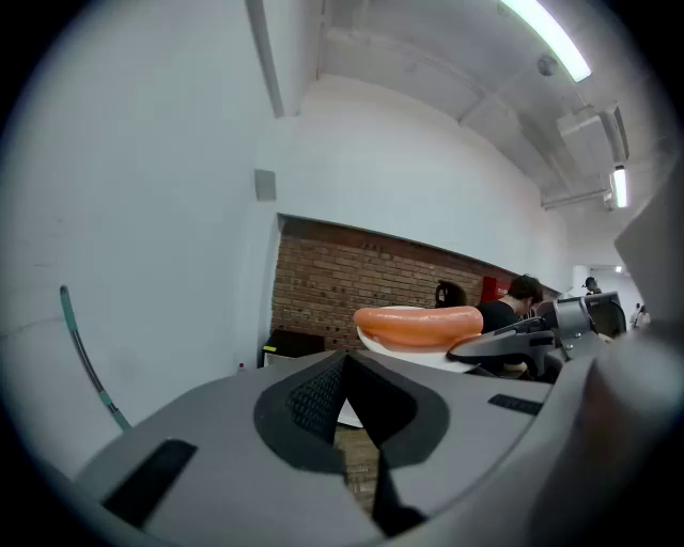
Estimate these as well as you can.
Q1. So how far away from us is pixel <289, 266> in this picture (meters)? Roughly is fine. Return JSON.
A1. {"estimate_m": 1.28}

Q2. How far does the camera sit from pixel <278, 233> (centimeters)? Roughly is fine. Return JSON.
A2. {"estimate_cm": 122}

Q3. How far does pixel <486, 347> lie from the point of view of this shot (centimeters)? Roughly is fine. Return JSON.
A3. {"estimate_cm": 13}

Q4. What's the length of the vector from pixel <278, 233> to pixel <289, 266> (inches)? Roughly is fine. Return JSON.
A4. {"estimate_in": 11}

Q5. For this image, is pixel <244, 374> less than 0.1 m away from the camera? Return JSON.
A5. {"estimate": true}

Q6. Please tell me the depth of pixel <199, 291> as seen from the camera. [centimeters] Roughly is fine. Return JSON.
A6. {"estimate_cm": 60}

